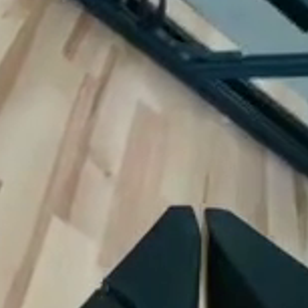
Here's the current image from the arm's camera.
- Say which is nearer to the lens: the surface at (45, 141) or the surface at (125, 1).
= surface at (45, 141)
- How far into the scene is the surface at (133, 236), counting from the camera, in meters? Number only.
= 0.522
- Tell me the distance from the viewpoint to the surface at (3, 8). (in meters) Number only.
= 0.587
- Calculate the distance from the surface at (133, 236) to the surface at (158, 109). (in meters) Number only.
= 0.177
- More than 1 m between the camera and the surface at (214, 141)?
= no
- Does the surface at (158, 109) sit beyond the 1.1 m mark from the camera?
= no
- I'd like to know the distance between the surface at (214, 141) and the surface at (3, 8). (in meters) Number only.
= 0.258
